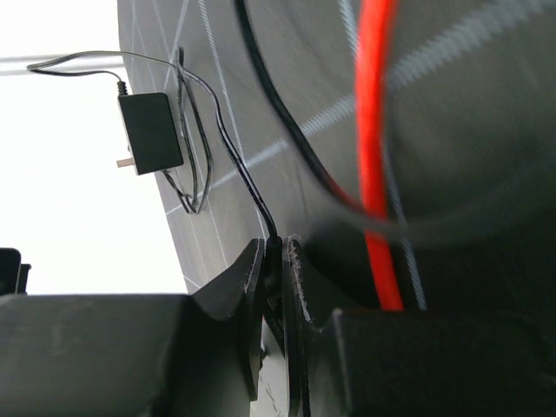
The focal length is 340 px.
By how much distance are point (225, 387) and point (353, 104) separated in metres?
0.08

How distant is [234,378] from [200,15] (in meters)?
0.19

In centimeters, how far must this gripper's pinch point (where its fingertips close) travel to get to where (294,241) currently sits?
1.2

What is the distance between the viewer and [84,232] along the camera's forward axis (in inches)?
22.34

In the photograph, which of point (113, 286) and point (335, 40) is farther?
point (113, 286)

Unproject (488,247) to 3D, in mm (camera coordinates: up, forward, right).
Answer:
(-8, 70, 43)

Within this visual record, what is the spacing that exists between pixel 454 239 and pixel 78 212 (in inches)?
24.32

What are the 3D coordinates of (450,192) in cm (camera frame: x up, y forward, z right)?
(0.3, 7.4, 3.8)

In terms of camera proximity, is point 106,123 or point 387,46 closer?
point 387,46

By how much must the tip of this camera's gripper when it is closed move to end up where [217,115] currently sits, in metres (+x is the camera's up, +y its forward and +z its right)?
(0.069, 0.040, -0.032)

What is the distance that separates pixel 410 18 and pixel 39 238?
2.079 feet

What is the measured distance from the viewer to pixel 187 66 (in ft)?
0.76

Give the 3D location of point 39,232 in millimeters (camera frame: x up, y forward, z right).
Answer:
(-39, 543, -387)

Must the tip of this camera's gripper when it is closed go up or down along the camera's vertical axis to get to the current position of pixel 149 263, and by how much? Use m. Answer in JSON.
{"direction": "down", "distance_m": 0.081}

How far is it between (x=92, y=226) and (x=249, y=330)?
1.921ft

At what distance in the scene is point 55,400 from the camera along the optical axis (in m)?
0.03

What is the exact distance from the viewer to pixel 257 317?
98 millimetres

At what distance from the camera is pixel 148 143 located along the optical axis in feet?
1.02

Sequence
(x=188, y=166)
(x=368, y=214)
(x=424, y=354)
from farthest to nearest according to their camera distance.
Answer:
(x=188, y=166), (x=368, y=214), (x=424, y=354)

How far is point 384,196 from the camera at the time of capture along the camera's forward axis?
91mm

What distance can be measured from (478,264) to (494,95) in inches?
1.37

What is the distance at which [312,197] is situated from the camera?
0.422 feet

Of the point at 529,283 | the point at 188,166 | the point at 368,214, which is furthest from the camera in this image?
the point at 188,166

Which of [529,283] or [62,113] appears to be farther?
[62,113]

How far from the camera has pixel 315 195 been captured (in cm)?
12.6

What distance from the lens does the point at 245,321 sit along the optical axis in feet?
0.23

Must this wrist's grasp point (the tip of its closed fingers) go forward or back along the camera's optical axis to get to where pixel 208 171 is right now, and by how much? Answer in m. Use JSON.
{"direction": "forward", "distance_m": 0.097}
